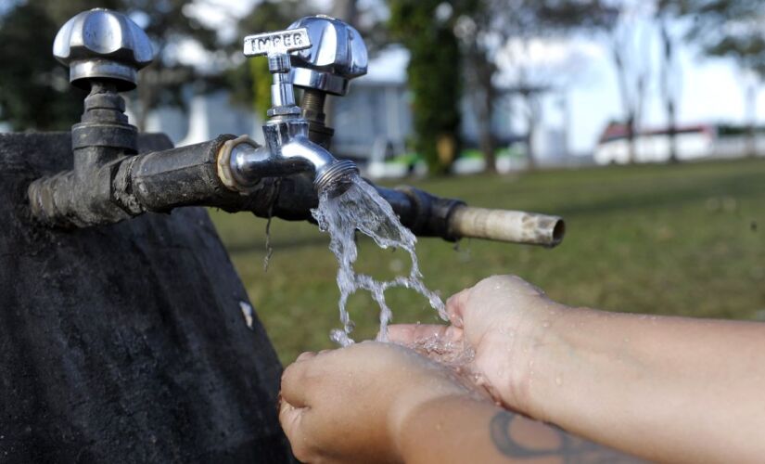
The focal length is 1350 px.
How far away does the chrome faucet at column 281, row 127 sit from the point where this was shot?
75.3 cm
